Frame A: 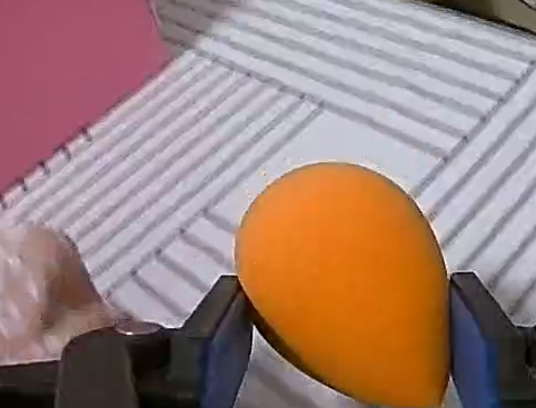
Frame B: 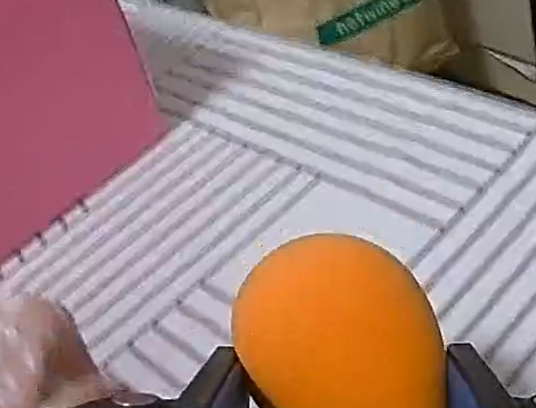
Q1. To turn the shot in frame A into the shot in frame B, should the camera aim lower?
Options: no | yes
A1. no

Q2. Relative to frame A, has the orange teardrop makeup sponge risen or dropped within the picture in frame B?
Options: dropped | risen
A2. dropped

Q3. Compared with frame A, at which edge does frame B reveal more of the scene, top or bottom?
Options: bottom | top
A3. top

